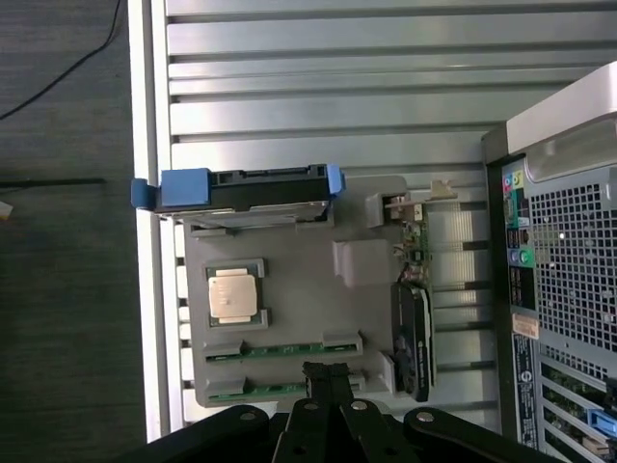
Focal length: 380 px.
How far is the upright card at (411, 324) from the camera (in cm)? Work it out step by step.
True size ≈ 9.4 cm
Edge pixels: (410, 280), (415, 399)
Size in the image = √((415 - 410)² + (399 - 280)²) = 119 px
Depth = focal length × true size / size in the image = 380 × 9.4 / 119 = 30.0 cm
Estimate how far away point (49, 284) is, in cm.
119.5
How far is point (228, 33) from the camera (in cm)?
37.7
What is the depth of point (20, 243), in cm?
120.1
